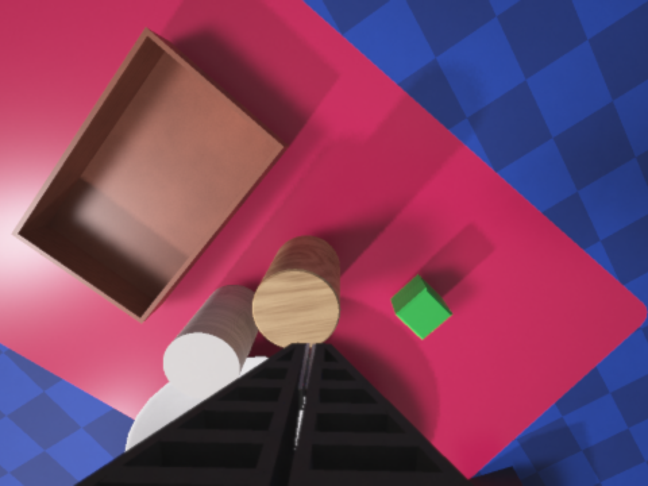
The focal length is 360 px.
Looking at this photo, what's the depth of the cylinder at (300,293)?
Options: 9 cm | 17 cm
17 cm

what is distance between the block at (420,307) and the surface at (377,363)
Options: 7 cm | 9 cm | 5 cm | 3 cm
7 cm

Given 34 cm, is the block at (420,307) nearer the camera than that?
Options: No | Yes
Yes

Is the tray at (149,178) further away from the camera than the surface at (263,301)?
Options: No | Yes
Yes

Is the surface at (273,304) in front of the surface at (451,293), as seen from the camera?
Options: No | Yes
Yes

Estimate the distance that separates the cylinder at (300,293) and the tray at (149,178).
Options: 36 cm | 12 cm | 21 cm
12 cm

